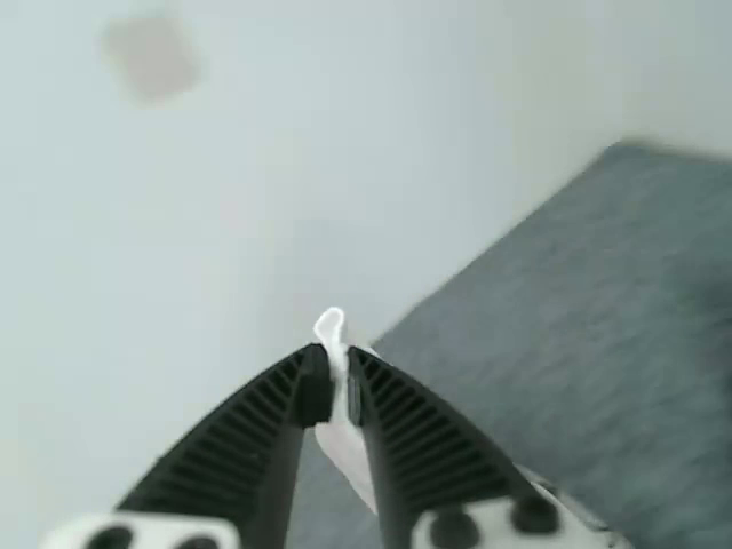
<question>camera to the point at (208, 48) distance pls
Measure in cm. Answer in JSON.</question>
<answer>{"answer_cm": 40.3}</answer>
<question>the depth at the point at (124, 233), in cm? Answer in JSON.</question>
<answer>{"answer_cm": 40.8}</answer>
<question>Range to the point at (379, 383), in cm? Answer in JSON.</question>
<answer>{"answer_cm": 11.8}</answer>
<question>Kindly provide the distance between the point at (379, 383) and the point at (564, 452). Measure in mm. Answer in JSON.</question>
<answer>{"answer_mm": 365}</answer>
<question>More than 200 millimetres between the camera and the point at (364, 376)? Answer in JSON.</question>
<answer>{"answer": false}</answer>
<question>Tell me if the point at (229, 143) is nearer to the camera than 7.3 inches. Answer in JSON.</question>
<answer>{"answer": false}</answer>
